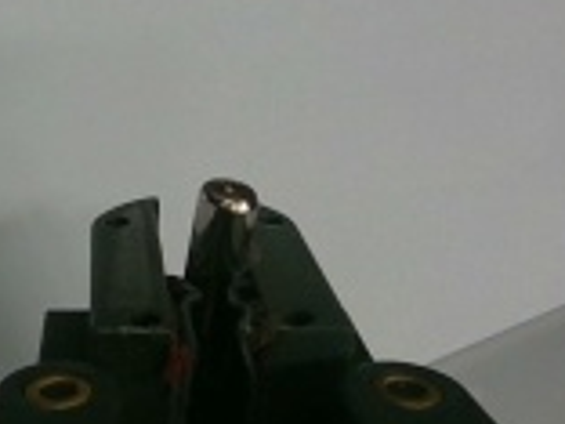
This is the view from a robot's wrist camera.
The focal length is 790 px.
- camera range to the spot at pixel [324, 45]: 210 millimeters
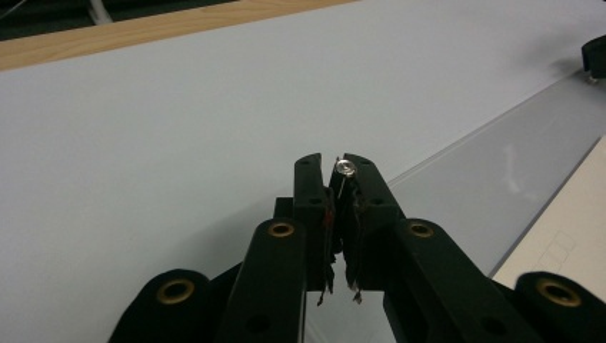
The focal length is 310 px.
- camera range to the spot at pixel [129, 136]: 168 millimeters
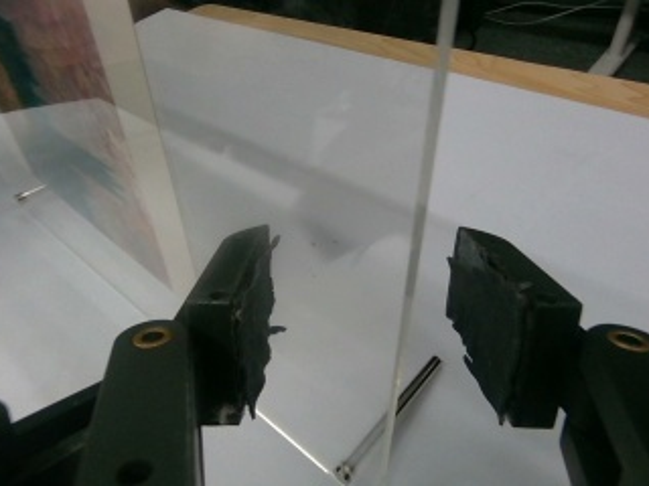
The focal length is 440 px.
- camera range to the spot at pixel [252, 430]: 198 millimeters
